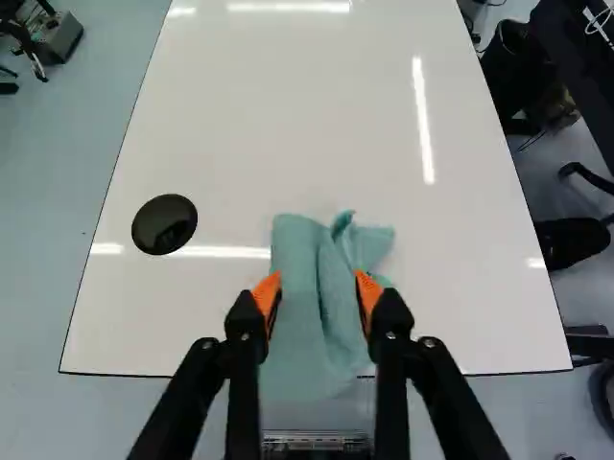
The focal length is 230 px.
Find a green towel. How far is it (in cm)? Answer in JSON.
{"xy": [311, 298], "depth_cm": 23.5}
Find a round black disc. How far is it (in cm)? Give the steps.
Pixel: (165, 225)
Opposite edges: (131, 224), (197, 224)
Size in pixels = 197 - 131 = 66 px
Actual size ≈ 9.0 cm
Distance = focal length × actual size / size in pixels = 230 × 9.0 / 66 = 31.4 cm
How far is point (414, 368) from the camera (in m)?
0.113
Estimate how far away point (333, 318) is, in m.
0.232
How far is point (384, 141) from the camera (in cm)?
35.0
